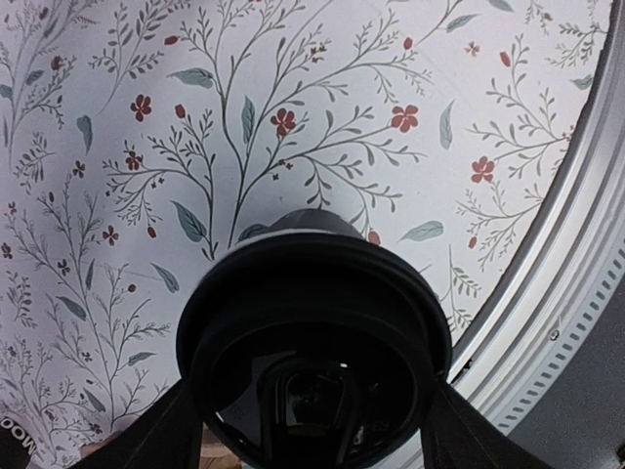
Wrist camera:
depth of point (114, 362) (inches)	9
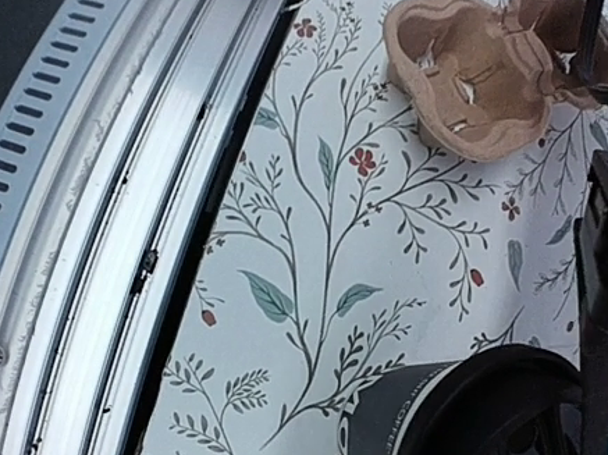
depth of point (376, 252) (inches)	10
